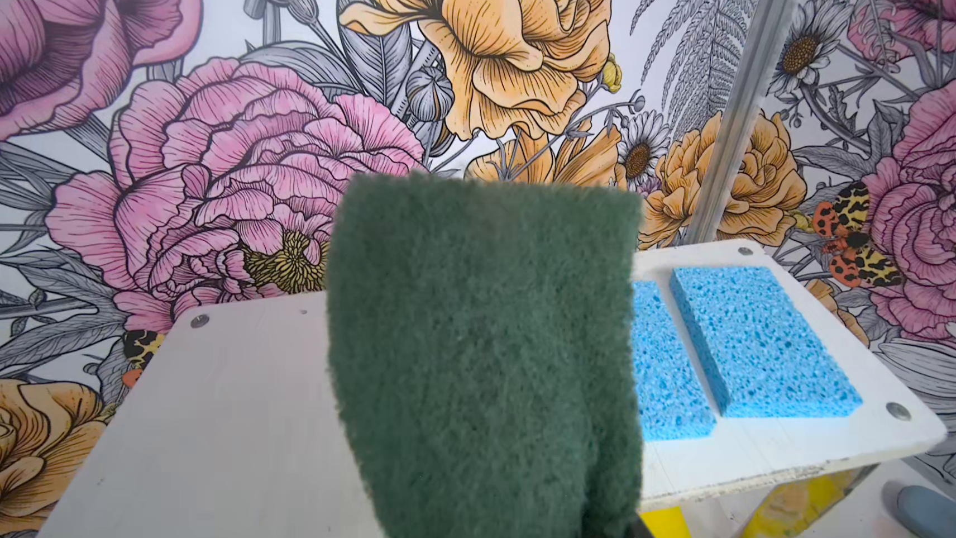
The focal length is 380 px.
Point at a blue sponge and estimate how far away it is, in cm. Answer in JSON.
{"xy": [772, 372], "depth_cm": 23.2}
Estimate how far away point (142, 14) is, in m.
0.273
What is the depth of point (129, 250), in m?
0.341
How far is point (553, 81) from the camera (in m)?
0.463
